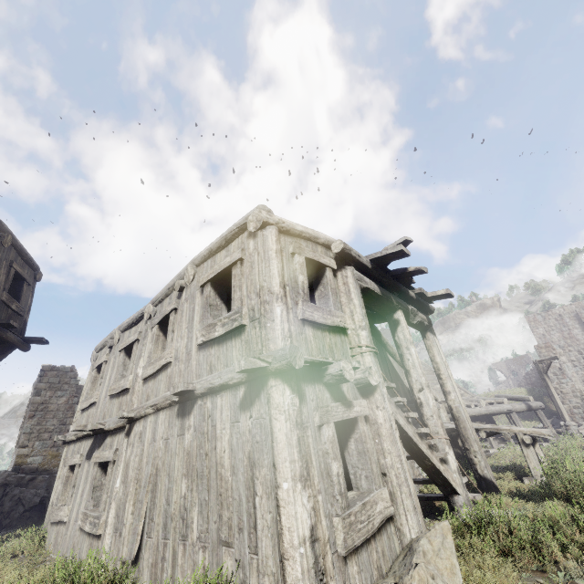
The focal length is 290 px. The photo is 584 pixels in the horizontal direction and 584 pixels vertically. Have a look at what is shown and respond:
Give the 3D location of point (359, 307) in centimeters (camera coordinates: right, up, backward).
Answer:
(135, -32, -580)

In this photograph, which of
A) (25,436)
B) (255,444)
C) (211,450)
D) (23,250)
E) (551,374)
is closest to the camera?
(255,444)

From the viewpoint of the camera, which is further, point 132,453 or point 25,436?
point 25,436

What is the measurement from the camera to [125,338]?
8.56 meters

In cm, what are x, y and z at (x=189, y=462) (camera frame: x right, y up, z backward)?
(-155, -256, -440)

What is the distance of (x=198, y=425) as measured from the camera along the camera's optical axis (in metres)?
4.34

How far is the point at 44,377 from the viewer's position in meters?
18.8

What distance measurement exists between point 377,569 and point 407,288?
6.16 m

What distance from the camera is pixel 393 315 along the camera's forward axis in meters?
7.54

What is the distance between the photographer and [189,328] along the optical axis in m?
5.77

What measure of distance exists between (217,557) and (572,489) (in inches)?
277

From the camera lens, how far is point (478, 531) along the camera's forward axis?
438 centimetres

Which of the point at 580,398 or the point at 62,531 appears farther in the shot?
the point at 580,398

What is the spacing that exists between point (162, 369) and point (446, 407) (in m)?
12.5

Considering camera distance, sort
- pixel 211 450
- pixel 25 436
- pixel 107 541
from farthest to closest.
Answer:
pixel 25 436
pixel 107 541
pixel 211 450

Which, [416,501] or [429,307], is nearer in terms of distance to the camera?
[416,501]

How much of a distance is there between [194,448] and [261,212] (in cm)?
389

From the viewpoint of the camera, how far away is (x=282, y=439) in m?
3.34

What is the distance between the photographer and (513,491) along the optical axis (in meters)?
7.15

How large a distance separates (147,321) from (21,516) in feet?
37.6

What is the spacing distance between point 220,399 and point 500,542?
432 cm

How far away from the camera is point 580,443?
49.7 feet

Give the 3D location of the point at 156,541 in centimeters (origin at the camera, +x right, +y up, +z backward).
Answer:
(-201, -371, -434)
